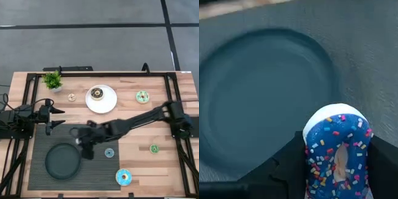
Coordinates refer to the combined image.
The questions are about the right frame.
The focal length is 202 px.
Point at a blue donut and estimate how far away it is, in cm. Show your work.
Pixel: (337, 154)
Edge pixels: (307, 158), (365, 158)
Size in pixels = 365 - 307 = 58 px
Real size ~ 2.7 cm
Depth = focal length * real size / size in pixels = 202 * 2.7 / 58 = 9.4 cm
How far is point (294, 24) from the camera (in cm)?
29.2
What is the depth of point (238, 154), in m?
0.223
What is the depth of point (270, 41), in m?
0.265
